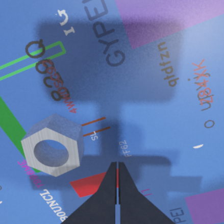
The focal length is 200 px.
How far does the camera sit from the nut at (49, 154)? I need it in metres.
around 0.135 m
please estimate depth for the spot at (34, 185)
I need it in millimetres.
around 160 mm
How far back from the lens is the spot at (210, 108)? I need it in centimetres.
around 12.2 cm
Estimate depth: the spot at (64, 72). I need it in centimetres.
around 11.6 cm
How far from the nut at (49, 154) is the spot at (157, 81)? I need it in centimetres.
around 8.3 cm
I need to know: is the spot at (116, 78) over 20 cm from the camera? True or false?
false
